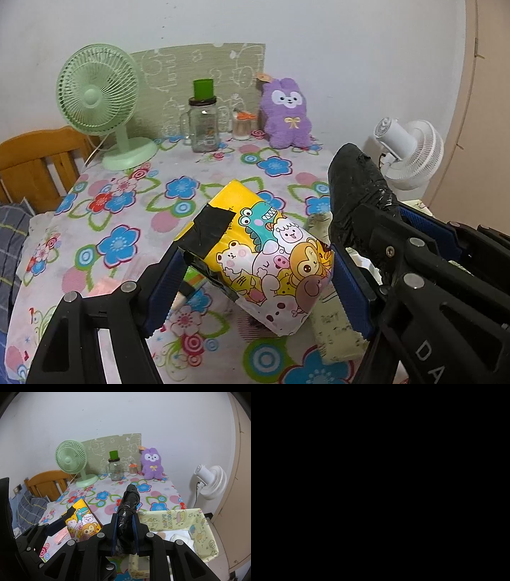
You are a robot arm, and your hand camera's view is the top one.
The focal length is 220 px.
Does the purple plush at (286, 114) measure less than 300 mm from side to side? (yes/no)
Yes
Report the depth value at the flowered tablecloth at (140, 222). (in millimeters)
350 mm, roughly.
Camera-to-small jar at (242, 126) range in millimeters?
It's about 607 mm away.
